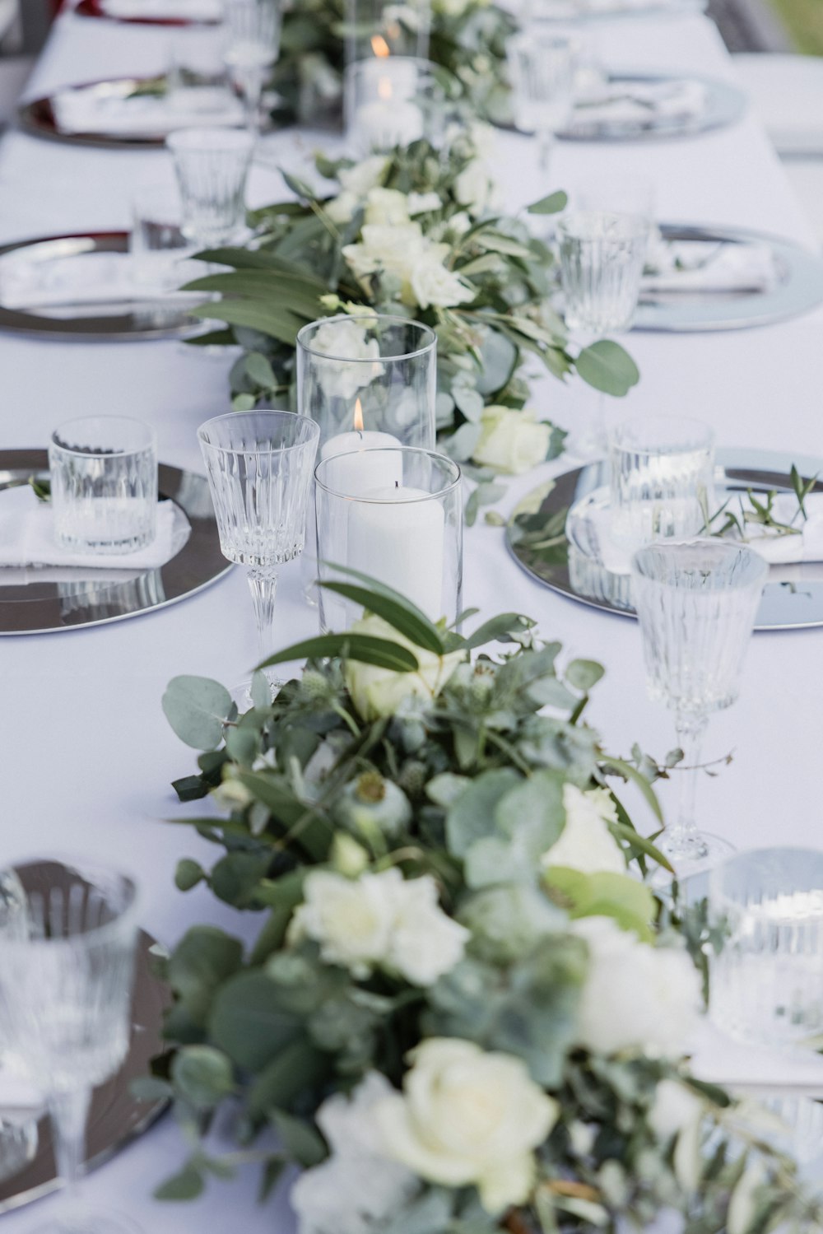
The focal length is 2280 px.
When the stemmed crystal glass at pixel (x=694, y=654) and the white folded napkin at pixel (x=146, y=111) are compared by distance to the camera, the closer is the stemmed crystal glass.
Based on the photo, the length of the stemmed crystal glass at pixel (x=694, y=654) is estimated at 0.2 metres.
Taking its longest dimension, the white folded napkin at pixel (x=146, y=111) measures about 0.2 metres.
